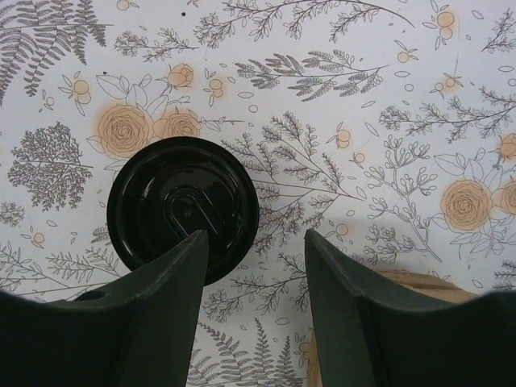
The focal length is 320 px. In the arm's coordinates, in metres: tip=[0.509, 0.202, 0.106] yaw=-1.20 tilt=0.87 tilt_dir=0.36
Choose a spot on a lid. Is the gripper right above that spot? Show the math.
Lid: at (183, 185)
Where the gripper would land: (255, 229)
Offset right in the picture ≈ -0.046 m
Offset up in the picture ≈ 0.027 m
Picture right, in the arm's axes = (cos(yaw), sin(yaw)) = (cos(-1.20), sin(-1.20)) = (0.362, -0.932)
Picture up, in the arm's axes = (-sin(yaw), cos(yaw)) = (0.932, 0.362)
Move = offset right × picture right + offset up × picture up = -0.046 × (0.362, -0.932) + 0.027 × (0.932, 0.362) = (0.009, 0.053) m
New position = tip + move = (0.509, 0.202) + (0.009, 0.053) = (0.518, 0.255) m
Distance to move = √(0.009² + 0.053²) = 0.054 m
Lined up (within 0.02 m)? 0.054 ≥ 0.02, so no
